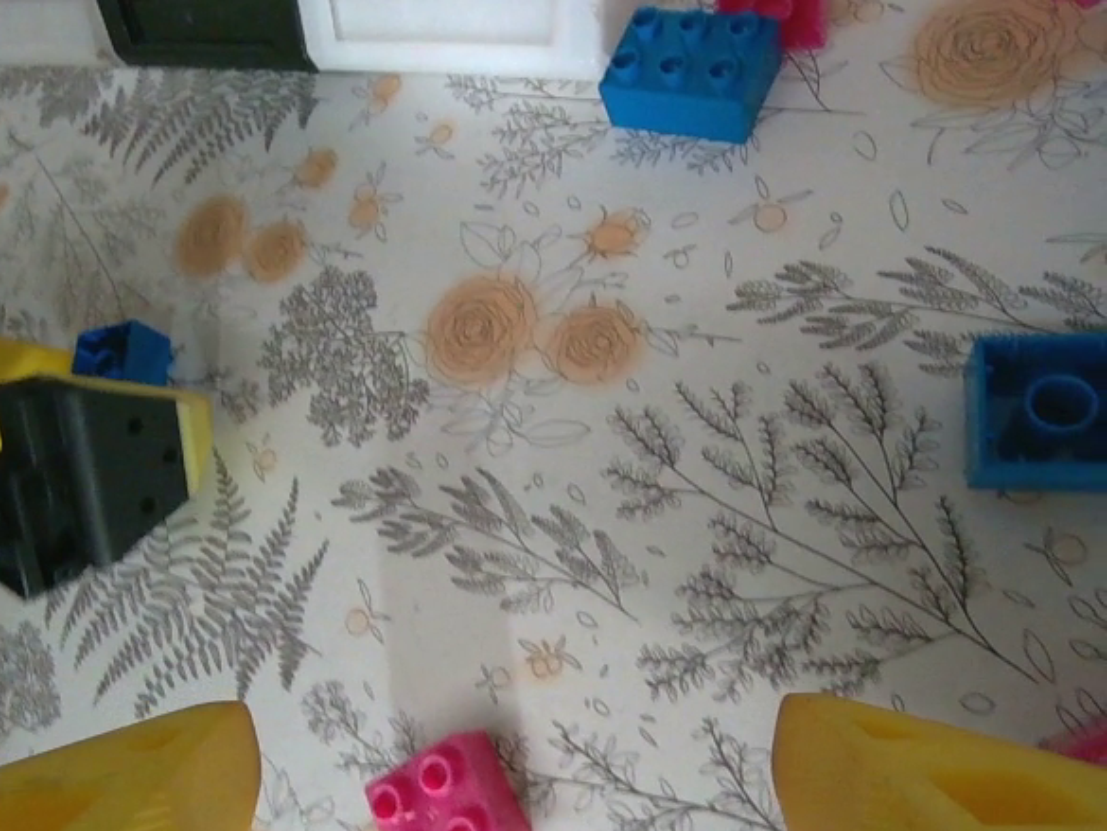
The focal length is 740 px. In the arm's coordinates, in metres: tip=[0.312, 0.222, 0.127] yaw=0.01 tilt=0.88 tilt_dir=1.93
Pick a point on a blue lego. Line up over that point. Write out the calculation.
Blue lego: pixel (687, 74)
Going straight down, the gripper lands at: (679, 734)
Offset right in the image ≈ 0.027 m
Offset up in the image ≈ 0.188 m
Image right, in the arm's axes = (cos(yaw), sin(yaw)) = (cos(0.01), sin(0.01)) = (1.000, 0.010)
Image up, in the arm's axes = (-sin(yaw), cos(yaw)) = (-0.010, 1.000)
Move = offset right * image right + offset up * image up = 0.027 * (1.000, 0.010) + 0.188 * (-0.010, 1.000) = (0.025, 0.188) m
Goal = tip + move = (0.312, 0.222) + (0.025, 0.188) = (0.337, 0.410) m
Distance to move = sqrt(0.025^2 + 0.188^2) = 0.190 m
Already lined up (within 0.02 m)? 0.190 >= 0.02, so no
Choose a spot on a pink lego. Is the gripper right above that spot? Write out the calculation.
Pink lego: pixel (449, 814)
Going straight down, the gripper lands at: (679, 734)
Offset right in the image ≈ -0.056 m
Offset up in the image ≈ -0.018 m
Image right, in the arm's axes = (cos(yaw), sin(yaw)) = (cos(0.01), sin(0.01)) = (1.000, 0.010)
Image up, in the arm's axes = (-sin(yaw), cos(yaw)) = (-0.010, 1.000)
Move = offset right * image right + offset up * image up = -0.056 * (1.000, 0.010) + (-0.018) * (-0.010, 1.000) = (-0.056, -0.019) m
Goal = tip + move = (0.312, 0.222) + (-0.056, -0.019) = (0.256, 0.203) m
Distance to move = sqrt((-0.056)^2 + (-0.019)^2) = 0.059 m
Lined up (within 0.02 m)? 0.059 >= 0.02, so no
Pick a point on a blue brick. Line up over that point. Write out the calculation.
Blue brick: pixel (129, 351)
Going straight down, the gripper lands at: (679, 734)
Offset right in the image ≈ -0.193 m
Offset up in the image ≈ 0.142 m
Image right, in the arm's axes = (cos(yaw), sin(yaw)) = (cos(0.01), sin(0.01)) = (1.000, 0.010)
Image up, in the arm's axes = (-sin(yaw), cos(yaw)) = (-0.010, 1.000)
Move = offset right * image right + offset up * image up = -0.193 * (1.000, 0.010) + 0.142 * (-0.010, 1.000) = (-0.194, 0.140) m
Goal = tip + move = (0.312, 0.222) + (-0.194, 0.140) = (0.118, 0.362) m
Distance to move = sqrt((-0.194)^2 + 0.140^2) = 0.239 m
Already lined up (within 0.02 m)? 0.239 >= 0.02, so no
